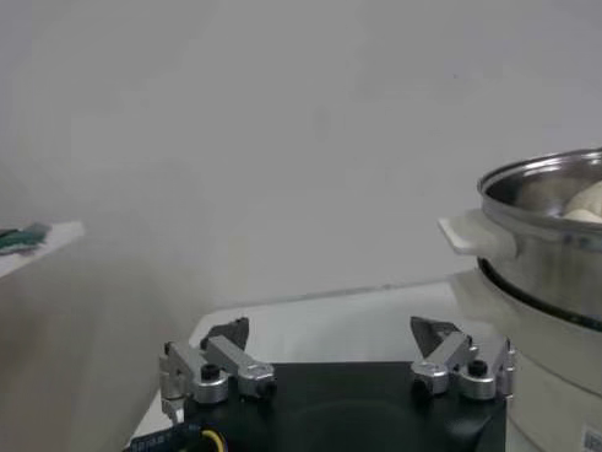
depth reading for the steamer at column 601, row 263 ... 0.239 m
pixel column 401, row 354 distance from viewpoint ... 0.505 m
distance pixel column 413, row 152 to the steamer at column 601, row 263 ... 0.404 m
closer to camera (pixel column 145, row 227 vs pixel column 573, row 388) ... Pixel column 573, row 388
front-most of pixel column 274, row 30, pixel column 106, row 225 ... Pixel column 274, row 30
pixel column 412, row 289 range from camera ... 0.667 m
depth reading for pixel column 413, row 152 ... 0.619 m
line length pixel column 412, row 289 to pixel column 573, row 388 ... 0.385 m
